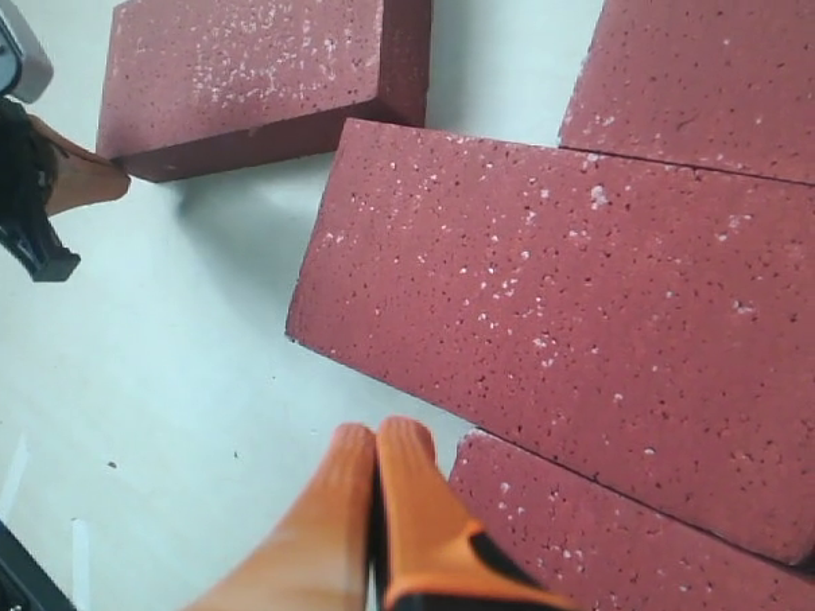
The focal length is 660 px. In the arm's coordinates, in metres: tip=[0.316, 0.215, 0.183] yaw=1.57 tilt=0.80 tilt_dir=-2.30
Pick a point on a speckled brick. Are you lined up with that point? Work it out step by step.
Speckled brick: pixel (609, 310)
Where the gripper would land if lowered vertically: (623, 435)
Error right in the image ≈ -0.004 m
Error up in the image ≈ 0.046 m
Image right, in the arm's axes = (cos(yaw), sin(yaw)) = (cos(1.57), sin(1.57)) = (0.001, 1.000)
Image up, in the arm's axes = (-sin(yaw), cos(yaw)) = (-1.000, 0.001)
Move = error right * image right + error up * image up = -0.004 * (0.001, 1.000) + 0.046 * (-1.000, 0.001) = (-0.046, -0.004) m
Target = tip + move = (0.316, 0.215) + (-0.046, -0.004) = (0.270, 0.211) m
Distance to move = sqrt((-0.046)^2 + (-0.004)^2) = 0.046 m
Lined up (within 0.02 m)? 0.046 >= 0.02, so no
